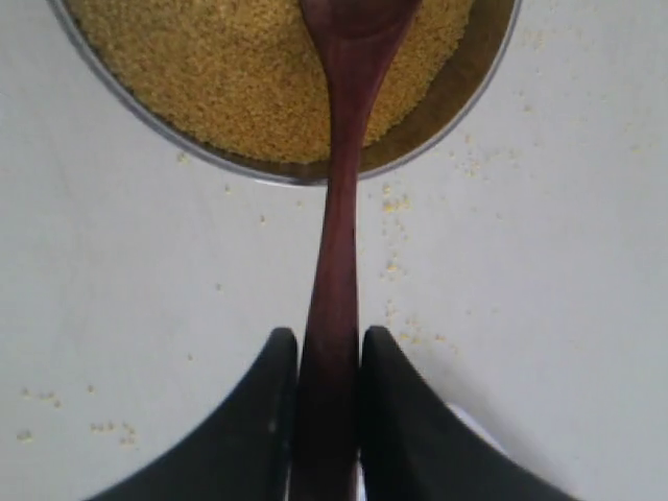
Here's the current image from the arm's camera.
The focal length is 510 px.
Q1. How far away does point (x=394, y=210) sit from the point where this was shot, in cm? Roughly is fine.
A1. 23 cm.

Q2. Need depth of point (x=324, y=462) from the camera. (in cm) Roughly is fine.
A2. 9 cm.

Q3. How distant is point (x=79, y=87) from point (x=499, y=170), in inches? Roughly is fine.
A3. 7 in.

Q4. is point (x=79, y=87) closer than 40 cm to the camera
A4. Yes.

